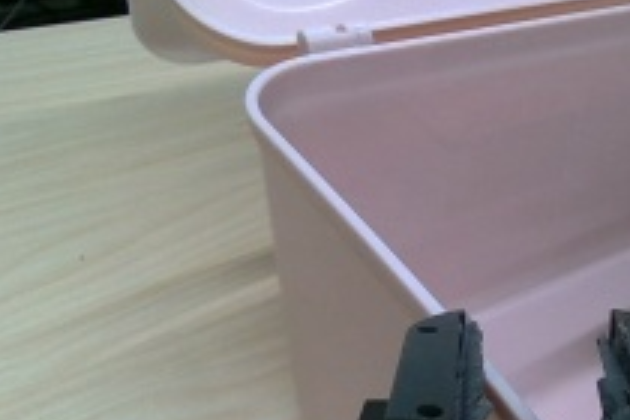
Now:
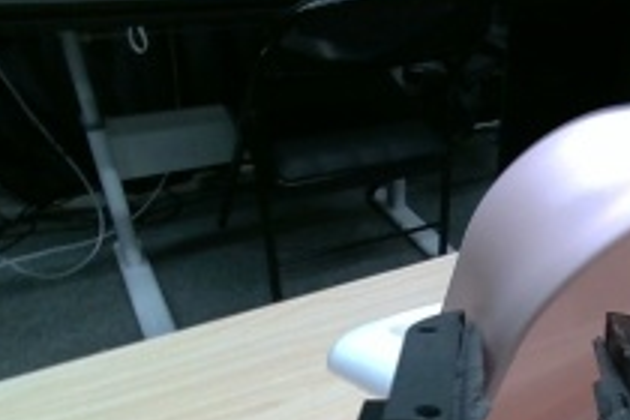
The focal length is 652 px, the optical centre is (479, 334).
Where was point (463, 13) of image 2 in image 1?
out of view
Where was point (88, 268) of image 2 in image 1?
out of view
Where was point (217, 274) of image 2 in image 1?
hidden
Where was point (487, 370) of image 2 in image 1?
moved
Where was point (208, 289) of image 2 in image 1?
hidden
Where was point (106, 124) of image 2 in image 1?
out of view
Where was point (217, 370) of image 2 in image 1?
[62, 67]
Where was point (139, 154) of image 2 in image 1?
out of view
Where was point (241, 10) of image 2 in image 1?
out of view
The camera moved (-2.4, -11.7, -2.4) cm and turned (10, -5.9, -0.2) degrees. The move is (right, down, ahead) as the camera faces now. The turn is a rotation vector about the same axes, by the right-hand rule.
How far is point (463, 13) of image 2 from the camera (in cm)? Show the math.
Same point in image 1: out of view, so can't triangulate
Estimated depth ≈ 120.3 cm
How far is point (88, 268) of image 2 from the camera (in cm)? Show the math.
Same point in image 1: out of view, so can't triangulate
Estimated depth ≈ 165.0 cm
